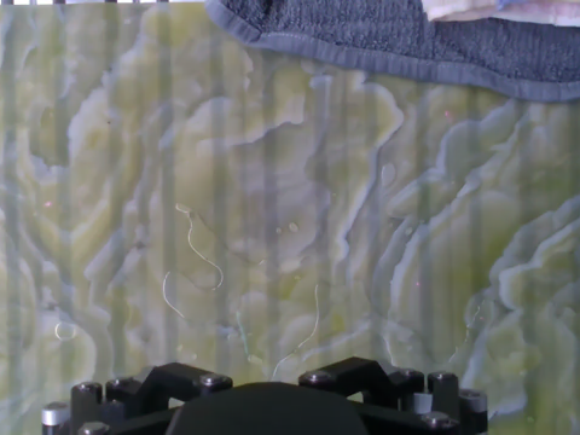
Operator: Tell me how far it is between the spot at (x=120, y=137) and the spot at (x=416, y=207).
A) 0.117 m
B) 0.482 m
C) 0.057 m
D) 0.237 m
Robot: D
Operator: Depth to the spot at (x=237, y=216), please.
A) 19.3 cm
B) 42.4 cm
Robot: B
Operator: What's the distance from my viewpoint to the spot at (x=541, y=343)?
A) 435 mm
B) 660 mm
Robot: A
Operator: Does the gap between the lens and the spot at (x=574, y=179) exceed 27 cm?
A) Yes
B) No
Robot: A
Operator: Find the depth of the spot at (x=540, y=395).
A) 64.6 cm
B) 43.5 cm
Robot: B
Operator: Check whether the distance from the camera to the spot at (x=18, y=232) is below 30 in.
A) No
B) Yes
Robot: B
